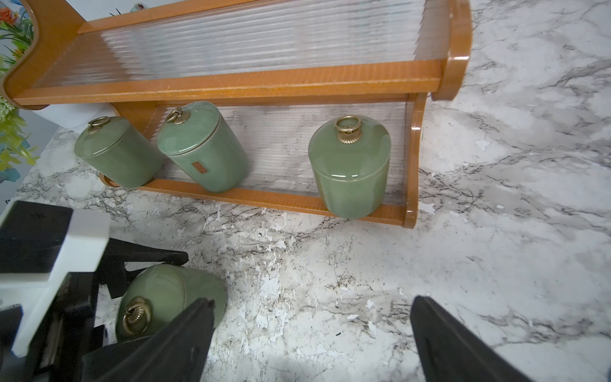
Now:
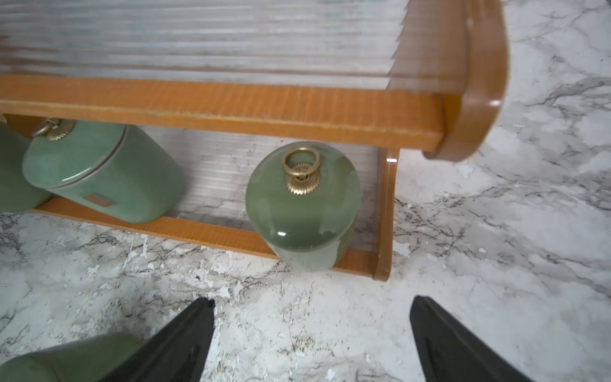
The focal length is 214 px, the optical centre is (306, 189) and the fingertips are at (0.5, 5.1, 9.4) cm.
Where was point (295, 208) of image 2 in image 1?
[343, 154]
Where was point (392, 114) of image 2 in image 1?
[410, 71]
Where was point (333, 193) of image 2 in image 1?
[370, 147]
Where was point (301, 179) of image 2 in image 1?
[348, 133]
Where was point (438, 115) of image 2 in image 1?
[438, 69]
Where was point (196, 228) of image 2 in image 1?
[260, 194]
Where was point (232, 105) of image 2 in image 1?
[313, 77]
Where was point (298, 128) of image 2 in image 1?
[353, 85]
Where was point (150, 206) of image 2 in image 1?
[227, 178]
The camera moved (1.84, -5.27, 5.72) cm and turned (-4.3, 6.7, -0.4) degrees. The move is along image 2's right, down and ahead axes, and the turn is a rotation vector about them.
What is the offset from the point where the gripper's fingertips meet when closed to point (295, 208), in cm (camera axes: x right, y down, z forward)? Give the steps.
Same point in image 1: (343, 154)
Lens distortion: small
Corrected for the turn = (343, 154) rotated by (4.3, -6.7, 0.4) degrees = (318, 138)
Disparity in y = 138 - 208 = -70 px
Pixels from centre = 138 - 189 = -51 px
Depth = (focal length * move down - pixels from centre * move ahead) / disparity = (214 * (-5.27) - (-51) * 5.72) / (-70) = (-1127.78 - (-291.72)) / (-70) = -836.06 / (-70) = 11.9 cm
Right of the camera = (x - centre x) * depth / focal length = (295 - 306) * 11.9 / 214 = -0.6 cm
Down from the camera = (y - centre y) * depth / focal length = (208 - 189) * 11.9 / 214 = 1.1 cm
Offset = (right, down, depth) - fingertips = (-0.6, 1.1, 11.9) - (0.5, 5.1, 9.4) = (-1.1, -4.0, 2.5) cm
Is that point where the fingertips would close? no
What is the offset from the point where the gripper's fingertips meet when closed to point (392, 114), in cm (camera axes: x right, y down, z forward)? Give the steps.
Same point in image 1: (410, 71)
Lens distortion: small, but non-square pixels can throw off triangulation
Estimated depth ~ 7.8 cm
Right of the camera = (x - centre x) * depth / focal length = (392 - 306) * 7.8 / 214 = 3.1 cm
Down from the camera = (y - centre y) * depth / focal length = (114 - 189) * 7.8 / 214 = -2.7 cm
Offset = (right, down, depth) - fingertips = (3.1, -2.7, 7.8) - (0.5, 5.1, 9.4) = (2.6, -7.8, -1.6) cm
Is that point where the fingertips would close? no
